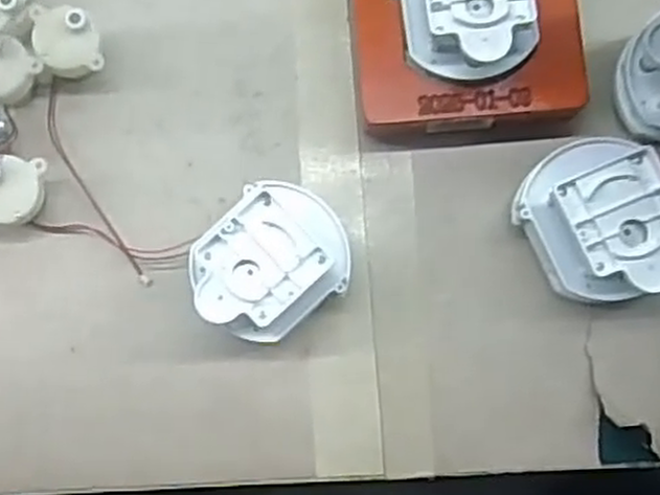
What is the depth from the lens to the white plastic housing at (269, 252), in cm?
36.5
